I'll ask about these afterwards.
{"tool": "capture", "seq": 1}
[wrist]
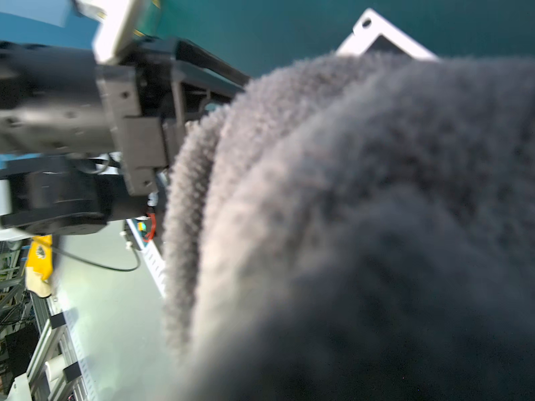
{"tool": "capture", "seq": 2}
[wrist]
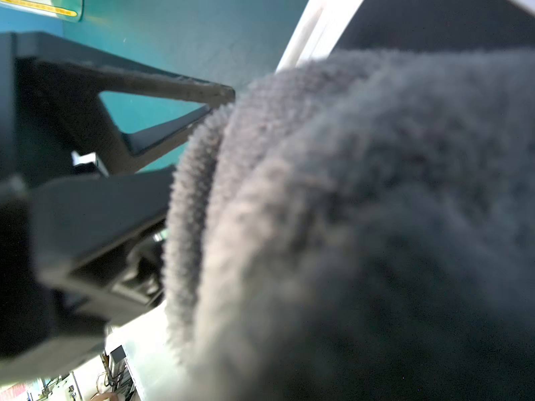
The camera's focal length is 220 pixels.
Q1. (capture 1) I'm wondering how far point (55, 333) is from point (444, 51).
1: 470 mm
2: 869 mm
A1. 2

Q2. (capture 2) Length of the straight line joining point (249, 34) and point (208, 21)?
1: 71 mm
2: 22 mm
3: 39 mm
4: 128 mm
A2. 3

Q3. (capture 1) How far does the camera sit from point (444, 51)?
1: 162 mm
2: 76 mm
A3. 1

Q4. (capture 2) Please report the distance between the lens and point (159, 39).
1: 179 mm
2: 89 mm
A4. 1

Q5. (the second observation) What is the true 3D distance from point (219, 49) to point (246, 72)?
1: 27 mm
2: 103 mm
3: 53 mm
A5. 1

